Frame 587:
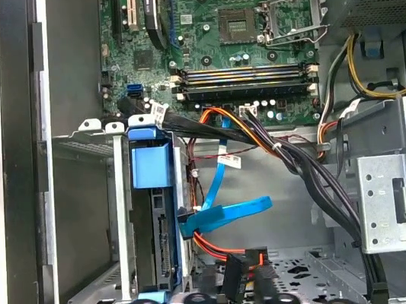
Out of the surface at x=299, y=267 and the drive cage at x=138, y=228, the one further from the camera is the surface at x=299, y=267.
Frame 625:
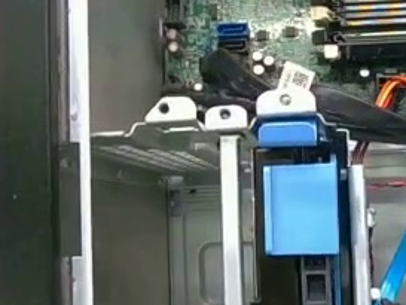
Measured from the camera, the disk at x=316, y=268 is 0.17 m away.
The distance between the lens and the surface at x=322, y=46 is 0.31 m.
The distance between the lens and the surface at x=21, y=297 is 0.17 m.
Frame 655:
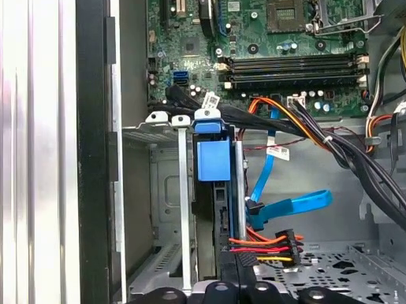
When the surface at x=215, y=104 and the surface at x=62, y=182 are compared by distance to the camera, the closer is the surface at x=215, y=104.
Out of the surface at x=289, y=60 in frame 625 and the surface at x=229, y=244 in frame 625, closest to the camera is the surface at x=229, y=244 in frame 625.
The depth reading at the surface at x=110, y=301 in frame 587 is 0.21 m.
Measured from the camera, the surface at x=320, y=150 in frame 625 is 0.17 m away.
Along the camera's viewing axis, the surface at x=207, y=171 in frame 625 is 0.32 m out.
